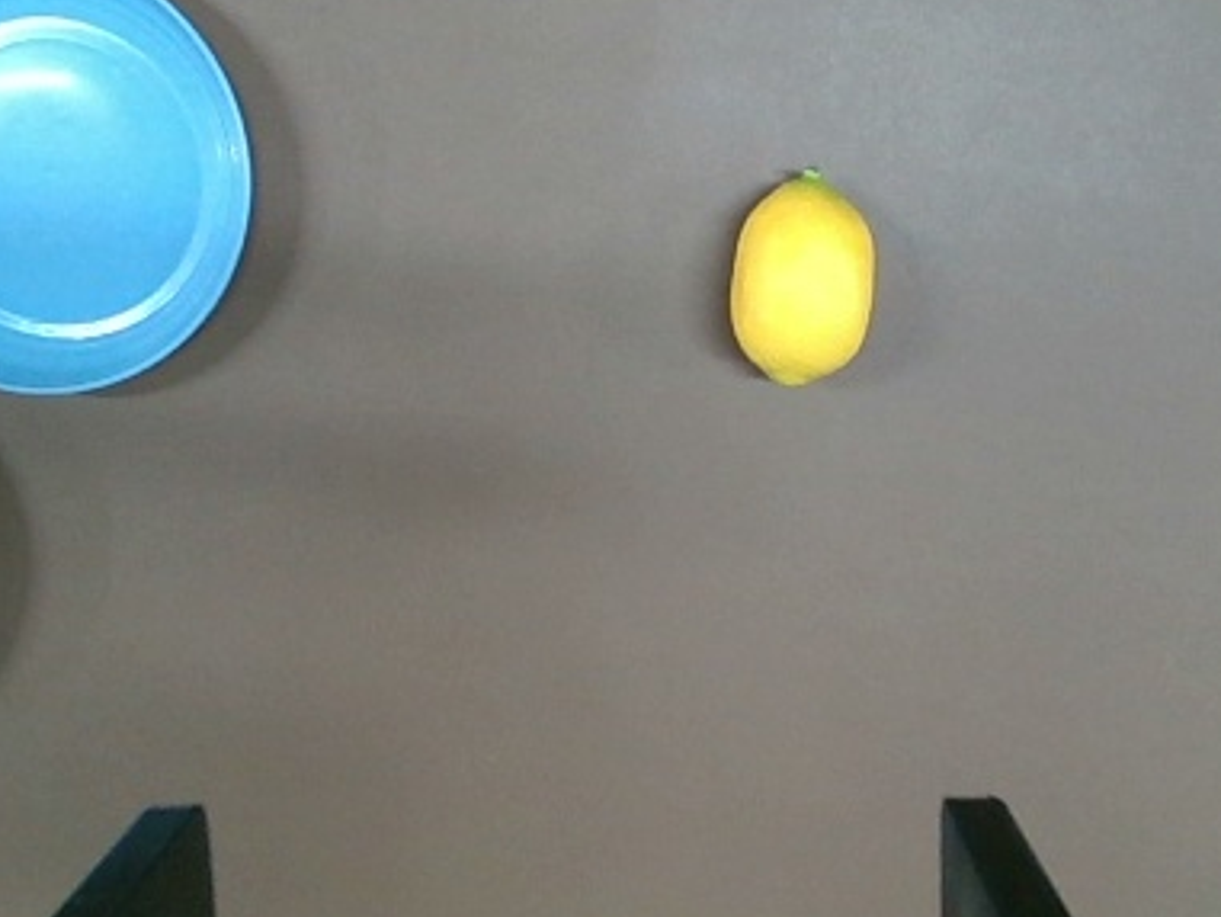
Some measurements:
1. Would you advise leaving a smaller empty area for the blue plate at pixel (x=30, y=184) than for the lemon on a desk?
no
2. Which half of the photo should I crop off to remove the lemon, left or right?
right
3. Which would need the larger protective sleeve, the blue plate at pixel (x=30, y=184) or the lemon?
the blue plate
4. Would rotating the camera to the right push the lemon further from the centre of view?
no
